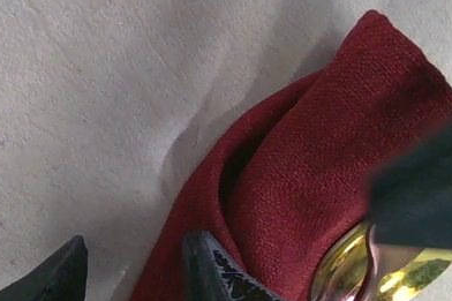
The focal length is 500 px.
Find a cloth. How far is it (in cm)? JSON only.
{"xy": [317, 144], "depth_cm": 14.0}
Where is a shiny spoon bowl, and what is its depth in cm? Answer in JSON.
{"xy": [354, 281], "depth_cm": 16.3}
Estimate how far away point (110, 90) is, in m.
0.143
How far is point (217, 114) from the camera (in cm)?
15.6
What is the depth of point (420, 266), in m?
0.168
